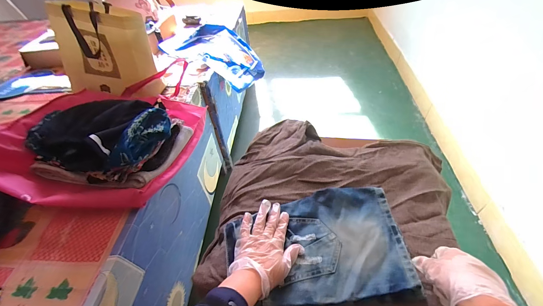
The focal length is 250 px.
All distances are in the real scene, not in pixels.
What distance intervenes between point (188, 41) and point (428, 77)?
4.179ft

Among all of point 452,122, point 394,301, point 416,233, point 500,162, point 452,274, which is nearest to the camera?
point 452,274

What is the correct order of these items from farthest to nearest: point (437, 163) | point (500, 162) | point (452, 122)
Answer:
point (452, 122), point (500, 162), point (437, 163)

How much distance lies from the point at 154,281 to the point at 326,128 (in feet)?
3.829

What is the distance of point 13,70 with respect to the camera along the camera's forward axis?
3.361 ft

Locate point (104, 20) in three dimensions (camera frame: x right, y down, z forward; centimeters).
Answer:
(-44.6, -35.2, 66.5)

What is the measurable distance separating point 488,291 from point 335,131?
47.11 inches

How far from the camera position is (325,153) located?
0.684 m

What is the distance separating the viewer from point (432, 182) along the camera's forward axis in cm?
62.7

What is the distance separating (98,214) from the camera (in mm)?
540

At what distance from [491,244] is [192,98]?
119.4cm

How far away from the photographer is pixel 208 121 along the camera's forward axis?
999mm

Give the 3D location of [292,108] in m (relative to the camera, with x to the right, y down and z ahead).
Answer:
(0.134, -0.289, 1.616)

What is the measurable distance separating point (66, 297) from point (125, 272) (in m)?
0.091

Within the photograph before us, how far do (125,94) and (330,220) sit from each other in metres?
0.704

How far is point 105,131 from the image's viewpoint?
0.519 metres

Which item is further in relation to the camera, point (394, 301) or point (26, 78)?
point (26, 78)

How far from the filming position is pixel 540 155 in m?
0.777

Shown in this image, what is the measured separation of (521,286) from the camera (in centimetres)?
79.3

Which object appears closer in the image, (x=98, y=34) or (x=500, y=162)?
(x=98, y=34)

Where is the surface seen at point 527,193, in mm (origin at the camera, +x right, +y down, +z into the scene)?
(832, 132, 811)

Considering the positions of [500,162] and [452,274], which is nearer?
[452,274]

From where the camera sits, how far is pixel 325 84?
1798mm
